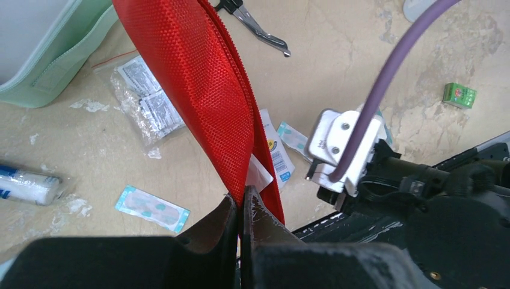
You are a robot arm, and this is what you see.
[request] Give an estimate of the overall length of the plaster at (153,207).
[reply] 9.0 cm.
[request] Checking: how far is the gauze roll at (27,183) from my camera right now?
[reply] 27.6 cm.
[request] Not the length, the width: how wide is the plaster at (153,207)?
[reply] 3.3 cm.
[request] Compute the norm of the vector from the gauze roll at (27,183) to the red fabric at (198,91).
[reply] 29.7 cm.
